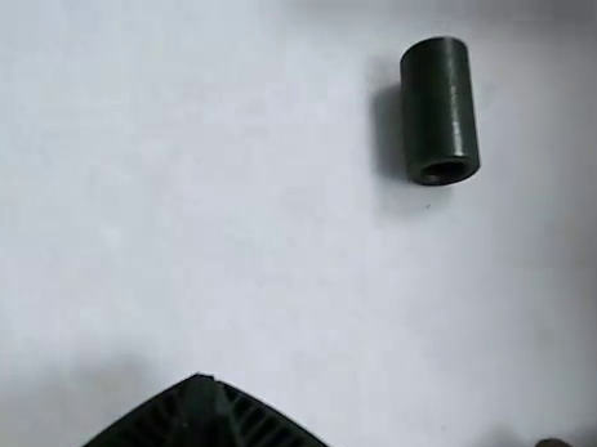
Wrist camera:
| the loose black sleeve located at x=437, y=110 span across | 1.8 centimetres |
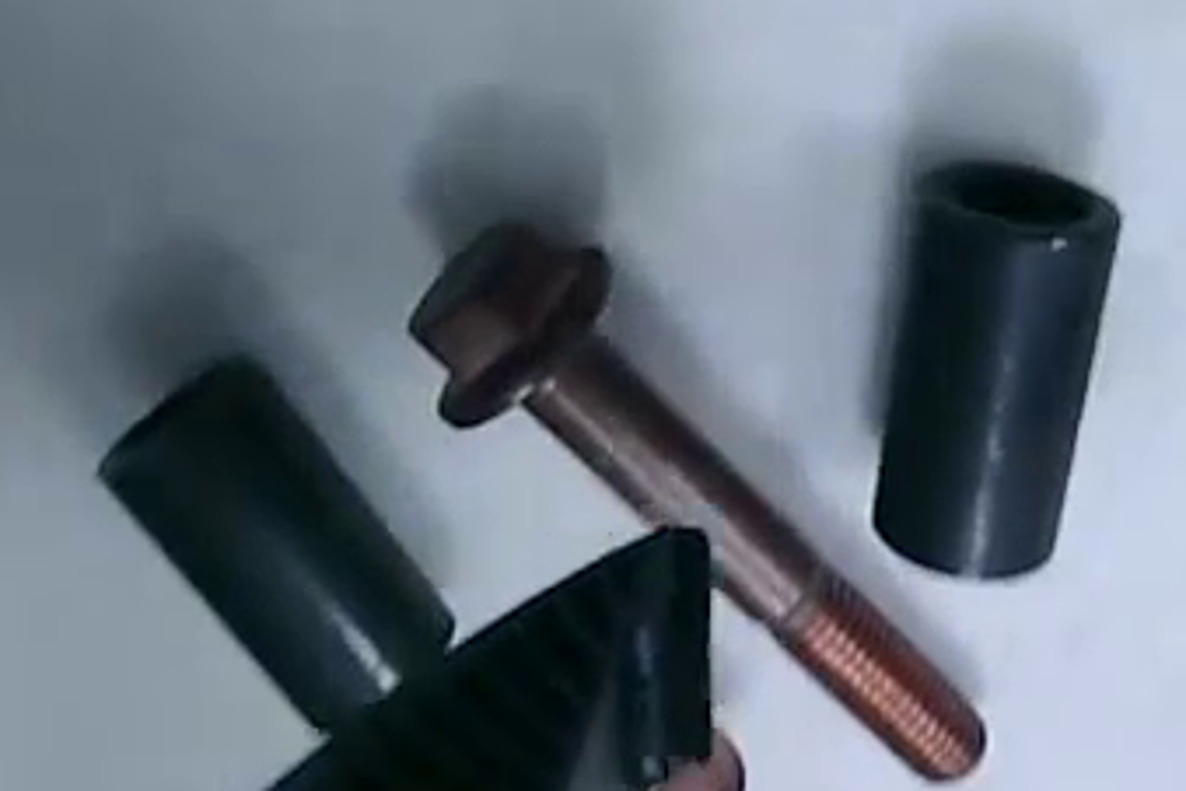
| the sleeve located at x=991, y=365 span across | 1.6 centimetres |
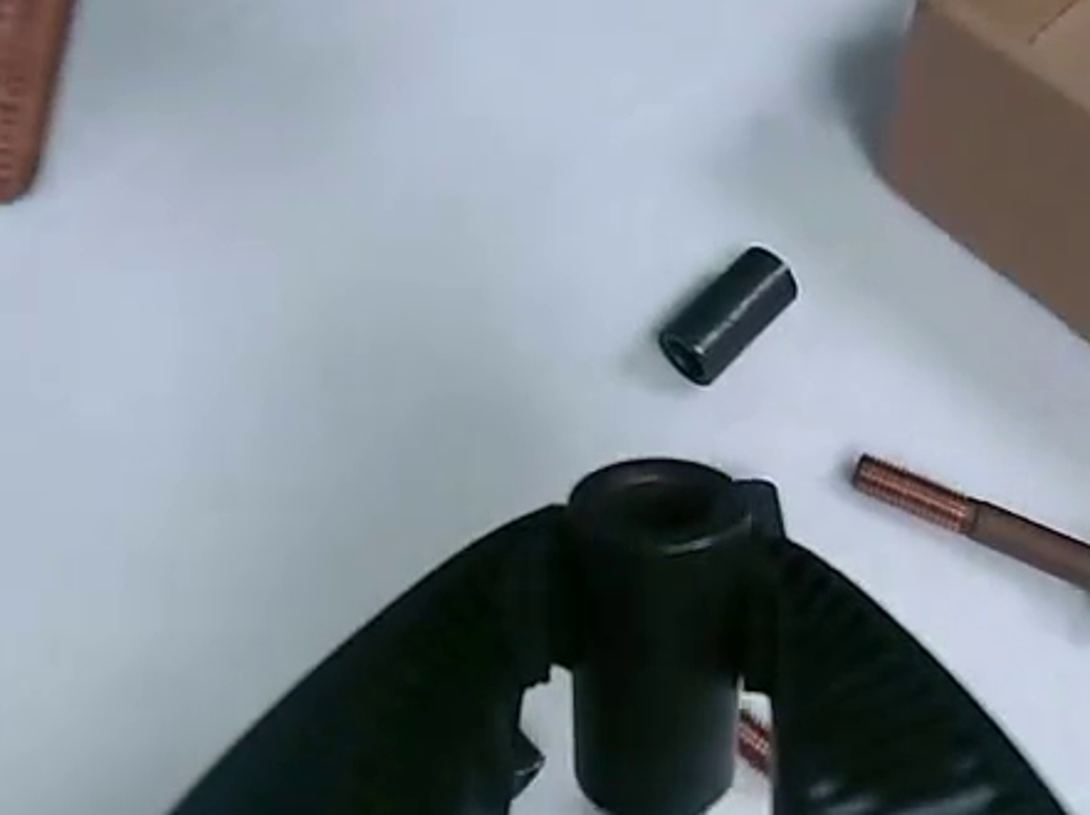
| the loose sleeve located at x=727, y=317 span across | 1.7 centimetres |
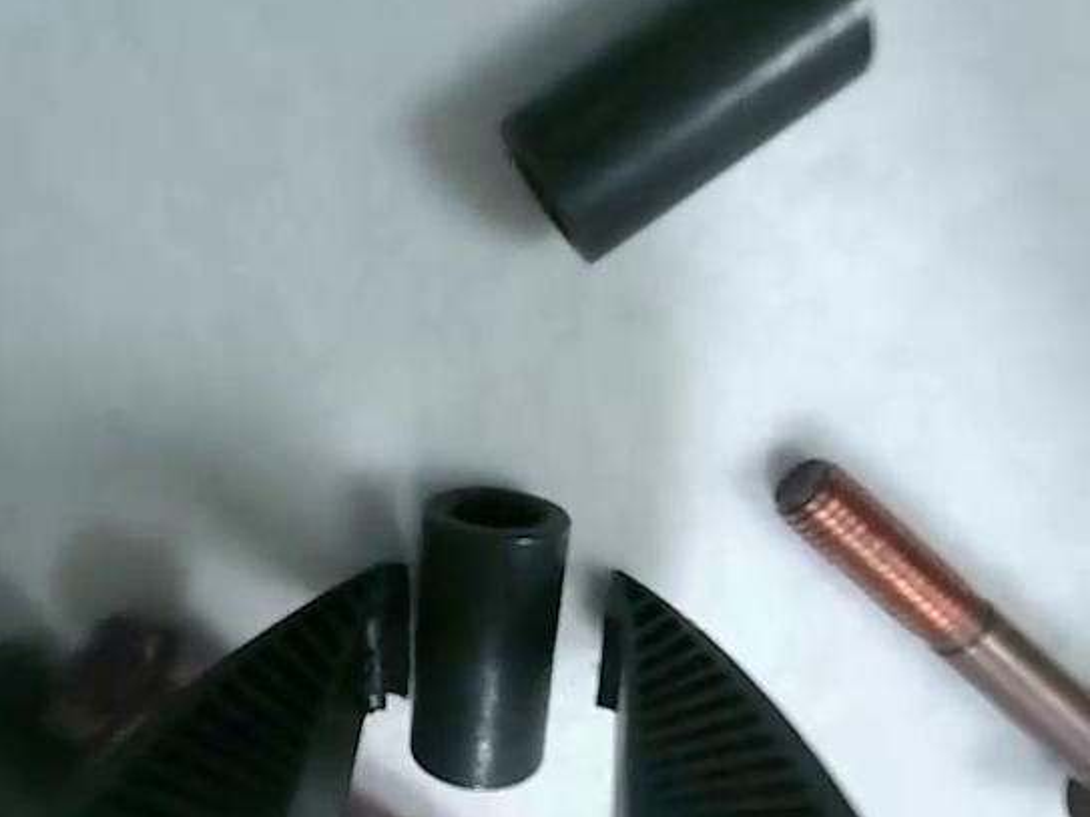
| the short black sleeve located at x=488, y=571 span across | 1.7 centimetres |
